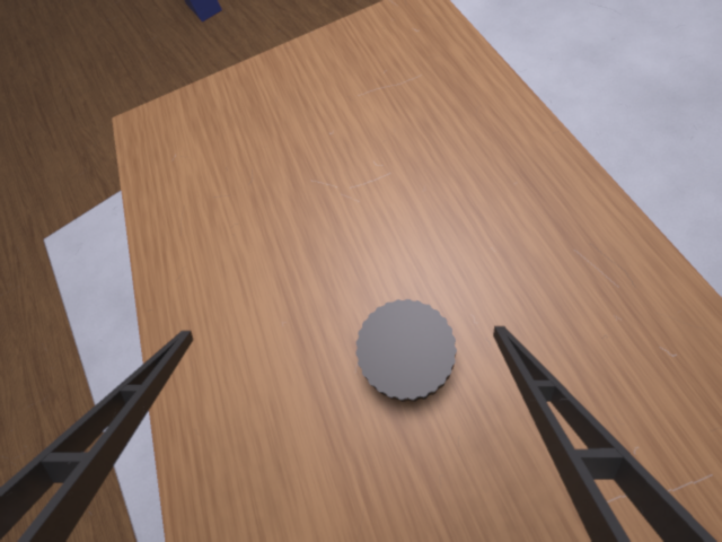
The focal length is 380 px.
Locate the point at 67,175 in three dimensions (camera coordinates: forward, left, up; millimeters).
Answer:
(1320, 1025, 333)

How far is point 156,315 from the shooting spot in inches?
9.26

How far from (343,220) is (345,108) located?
0.096 metres

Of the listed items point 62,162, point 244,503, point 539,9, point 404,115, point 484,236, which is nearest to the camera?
point 244,503

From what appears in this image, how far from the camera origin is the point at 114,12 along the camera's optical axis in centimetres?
170.4

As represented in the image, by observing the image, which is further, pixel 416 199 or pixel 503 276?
pixel 416 199

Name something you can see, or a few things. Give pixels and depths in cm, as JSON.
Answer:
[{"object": "cap", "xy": [406, 350], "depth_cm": 18.5}]

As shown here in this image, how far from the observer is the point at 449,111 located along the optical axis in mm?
262

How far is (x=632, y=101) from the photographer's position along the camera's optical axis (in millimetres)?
241

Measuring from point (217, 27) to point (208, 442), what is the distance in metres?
1.777

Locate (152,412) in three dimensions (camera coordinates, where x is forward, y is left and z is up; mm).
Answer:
(210, 116, -79)

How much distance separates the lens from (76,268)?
0.262m

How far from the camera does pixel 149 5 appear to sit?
1.682m

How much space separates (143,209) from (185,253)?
0.185 feet

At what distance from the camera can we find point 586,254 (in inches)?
8.09

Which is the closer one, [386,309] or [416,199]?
[386,309]

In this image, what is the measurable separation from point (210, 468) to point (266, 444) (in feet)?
0.103

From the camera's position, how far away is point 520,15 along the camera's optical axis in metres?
0.289
